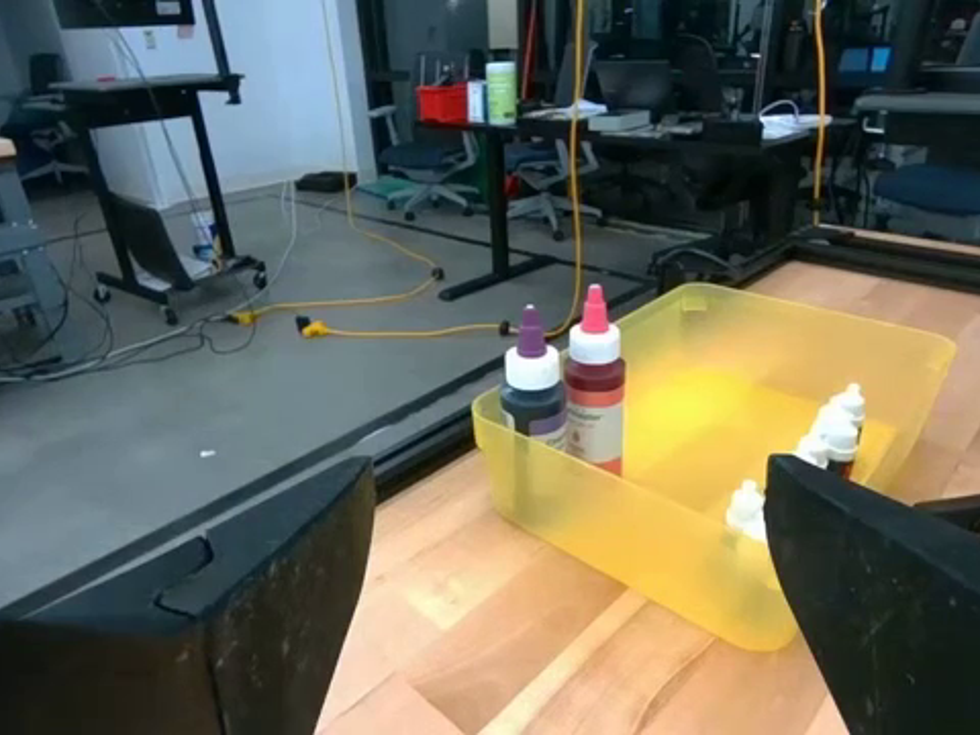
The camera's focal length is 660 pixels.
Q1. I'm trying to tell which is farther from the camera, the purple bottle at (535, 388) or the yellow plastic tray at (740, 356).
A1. yellow plastic tray

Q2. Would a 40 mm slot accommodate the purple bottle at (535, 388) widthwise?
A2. Yes.

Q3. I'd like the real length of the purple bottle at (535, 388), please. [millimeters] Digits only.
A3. 68

